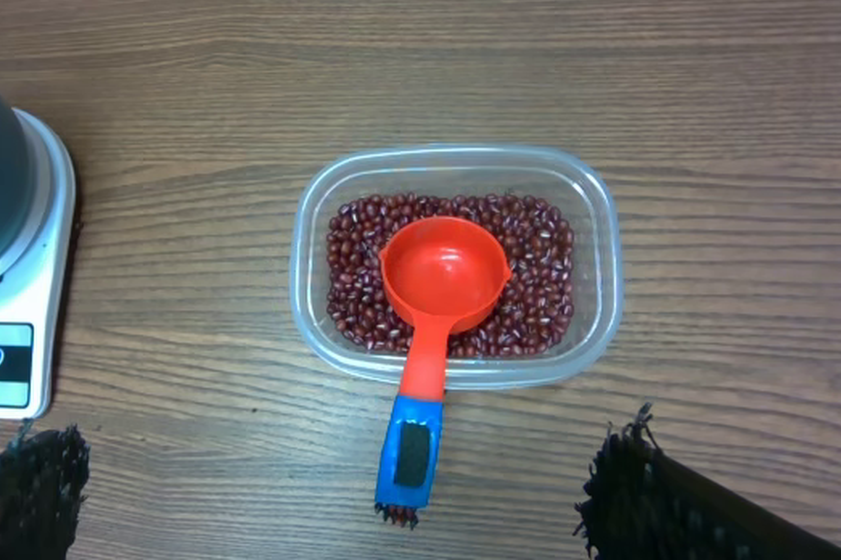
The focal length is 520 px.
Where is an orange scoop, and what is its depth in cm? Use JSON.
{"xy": [443, 256], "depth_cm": 29.7}
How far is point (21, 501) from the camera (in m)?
0.075
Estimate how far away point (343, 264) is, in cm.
30.0
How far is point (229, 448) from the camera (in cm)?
32.9
